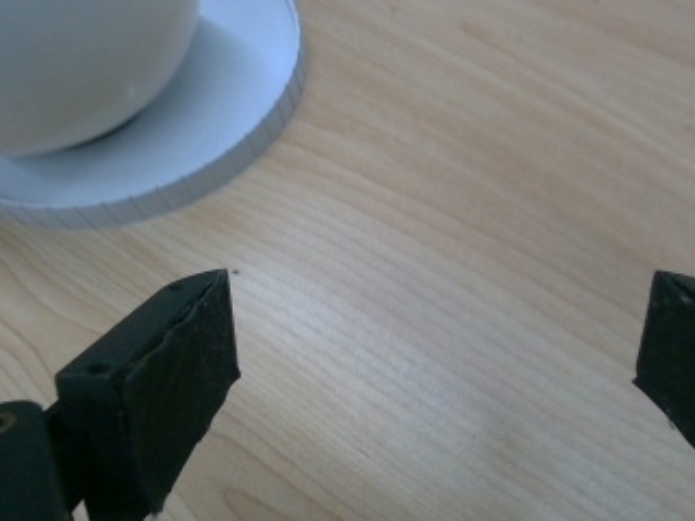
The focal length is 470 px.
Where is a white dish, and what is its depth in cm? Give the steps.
Pixel: (131, 176)
Edge pixels: (5, 214), (301, 40)
Span in pixels = sqrt((301 - 5)**2 + (214 - 40)**2) = 343 px
Actual span ~ 13.9 cm
Depth = focal length * actual span / span in pixels = 470 * 13.9 / 343 = 19.0 cm
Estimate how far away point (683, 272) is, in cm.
17.8
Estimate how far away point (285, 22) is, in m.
0.219
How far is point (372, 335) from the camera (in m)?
0.167
